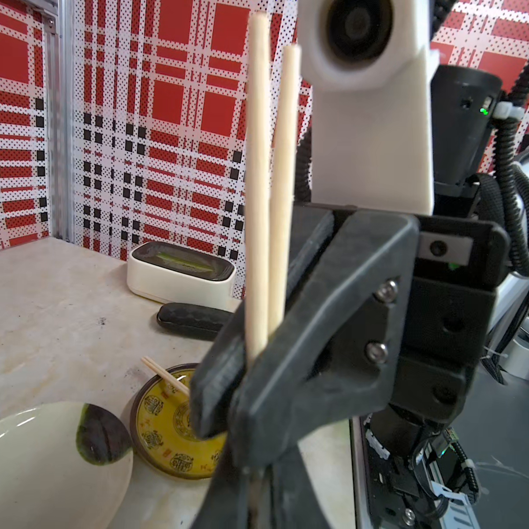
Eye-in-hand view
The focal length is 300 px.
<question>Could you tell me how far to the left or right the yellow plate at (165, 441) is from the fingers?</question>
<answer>3.8 in left</answer>
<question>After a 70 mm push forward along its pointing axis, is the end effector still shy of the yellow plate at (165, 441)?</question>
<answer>yes</answer>
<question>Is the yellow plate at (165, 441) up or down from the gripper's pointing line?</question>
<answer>down</answer>
